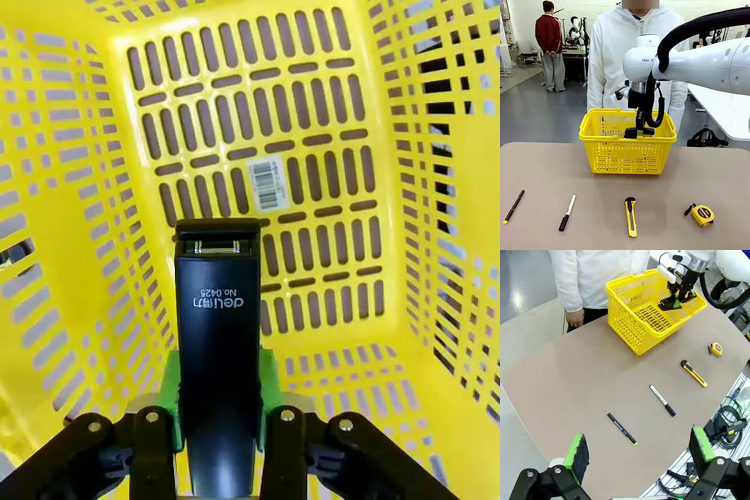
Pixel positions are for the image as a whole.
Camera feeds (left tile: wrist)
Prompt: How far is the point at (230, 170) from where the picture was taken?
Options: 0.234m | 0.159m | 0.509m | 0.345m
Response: 0.234m

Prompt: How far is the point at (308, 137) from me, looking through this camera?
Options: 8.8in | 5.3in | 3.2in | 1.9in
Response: 8.8in

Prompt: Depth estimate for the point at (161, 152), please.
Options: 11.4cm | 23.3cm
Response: 23.3cm

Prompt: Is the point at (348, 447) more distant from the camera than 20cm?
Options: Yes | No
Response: No

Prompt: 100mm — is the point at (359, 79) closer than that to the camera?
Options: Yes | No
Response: No

